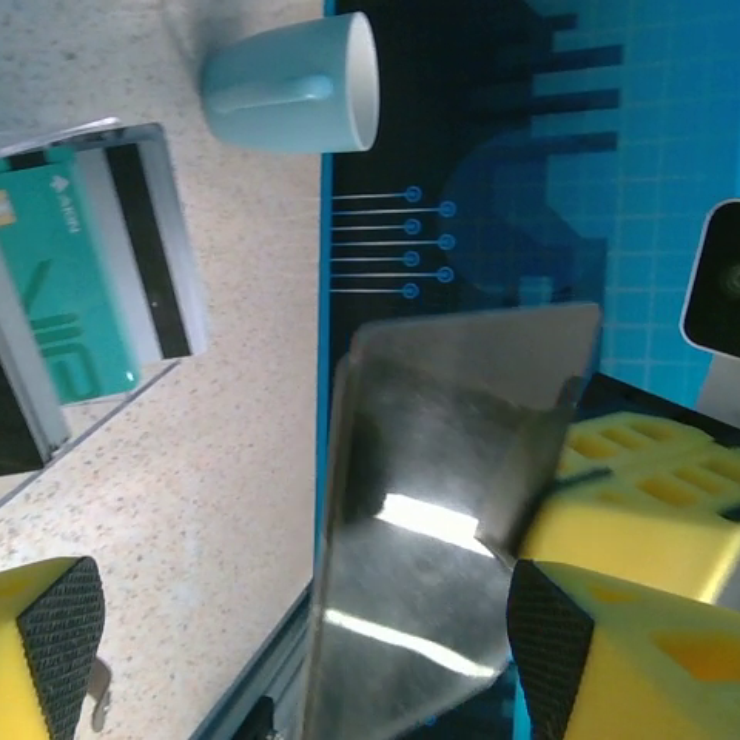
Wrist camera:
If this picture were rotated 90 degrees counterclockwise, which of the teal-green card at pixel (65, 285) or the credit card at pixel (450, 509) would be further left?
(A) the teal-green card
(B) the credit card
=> A
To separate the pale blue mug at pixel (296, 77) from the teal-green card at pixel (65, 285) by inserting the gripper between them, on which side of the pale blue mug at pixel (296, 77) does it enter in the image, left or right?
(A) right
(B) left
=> B
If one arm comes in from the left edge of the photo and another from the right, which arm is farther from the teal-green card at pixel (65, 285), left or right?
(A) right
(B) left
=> A
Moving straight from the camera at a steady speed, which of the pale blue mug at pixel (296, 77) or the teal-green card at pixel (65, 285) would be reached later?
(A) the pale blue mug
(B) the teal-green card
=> A
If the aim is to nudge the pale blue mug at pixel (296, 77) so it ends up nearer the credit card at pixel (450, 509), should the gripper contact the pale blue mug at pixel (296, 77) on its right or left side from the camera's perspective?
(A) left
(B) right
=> A
